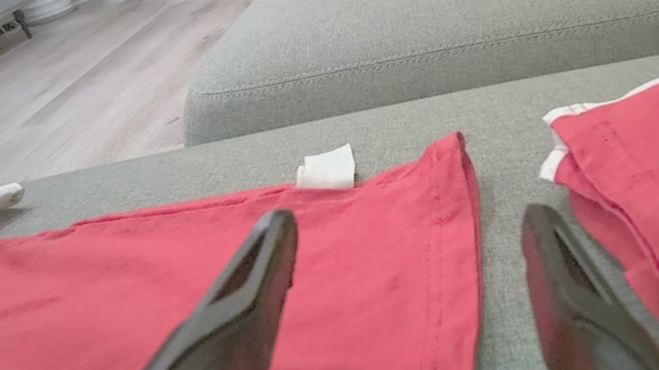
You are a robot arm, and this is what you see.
> how far away is pixel x=484, y=45 from the camera in this shot
around 50.3cm
> If you measured straight from pixel x=464, y=161 to pixel x=130, y=209 with a ruler, what would you get?
around 18.2cm
> Now determine: pixel x=325, y=3 or pixel x=204, y=35, which is farther from the camera?
pixel x=204, y=35
> Which one's further back, pixel x=464, y=161 or pixel x=0, y=92?
pixel x=0, y=92
